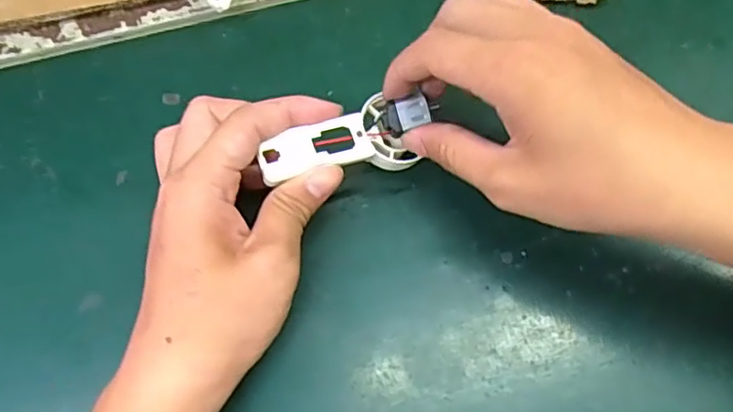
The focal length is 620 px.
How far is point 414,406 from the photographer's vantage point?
30.8 cm

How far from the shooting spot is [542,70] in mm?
240

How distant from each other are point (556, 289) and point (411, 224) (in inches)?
3.32

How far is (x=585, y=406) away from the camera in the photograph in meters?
0.30

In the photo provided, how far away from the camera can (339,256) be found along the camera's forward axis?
33.6 centimetres

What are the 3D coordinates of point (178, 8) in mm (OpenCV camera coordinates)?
(-121, -127, 398)

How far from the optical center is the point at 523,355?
0.32m

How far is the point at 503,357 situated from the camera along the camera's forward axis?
31.6 cm

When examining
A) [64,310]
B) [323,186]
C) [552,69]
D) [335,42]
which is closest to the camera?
[552,69]

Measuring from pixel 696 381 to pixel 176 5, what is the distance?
37.0 cm

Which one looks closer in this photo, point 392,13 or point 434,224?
point 434,224

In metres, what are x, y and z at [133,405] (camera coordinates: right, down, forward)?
(-0.093, 0.080, 0.247)

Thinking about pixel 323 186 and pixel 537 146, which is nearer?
pixel 537 146

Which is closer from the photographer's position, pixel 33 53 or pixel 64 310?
pixel 64 310

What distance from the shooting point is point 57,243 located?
0.34m

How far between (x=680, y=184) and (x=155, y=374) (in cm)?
21.6

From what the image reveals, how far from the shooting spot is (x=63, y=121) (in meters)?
0.37

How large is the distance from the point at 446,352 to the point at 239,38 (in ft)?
0.74

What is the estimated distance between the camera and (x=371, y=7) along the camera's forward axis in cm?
39.2

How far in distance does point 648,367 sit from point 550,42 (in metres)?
0.17

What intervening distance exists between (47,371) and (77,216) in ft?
0.28

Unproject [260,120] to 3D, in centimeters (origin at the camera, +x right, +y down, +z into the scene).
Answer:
(-4.8, -3.9, 28.1)

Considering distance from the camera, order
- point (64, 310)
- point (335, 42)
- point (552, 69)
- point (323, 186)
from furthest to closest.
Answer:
point (335, 42) → point (64, 310) → point (323, 186) → point (552, 69)
